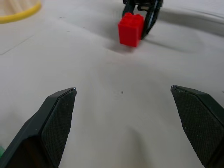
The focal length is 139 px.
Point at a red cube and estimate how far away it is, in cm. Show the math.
Location: (131, 30)
Edges: (126, 45), (132, 14)
Apparent size = sqrt((132 - 126)**2 + (45 - 14)**2) = 32 px
Actual size ~ 4.9 cm
Depth = focal length * actual size / apparent size = 139 * 4.9 / 32 = 21.3 cm
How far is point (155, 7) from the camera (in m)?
0.223
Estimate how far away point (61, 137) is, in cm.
7.2
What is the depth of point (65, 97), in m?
0.081
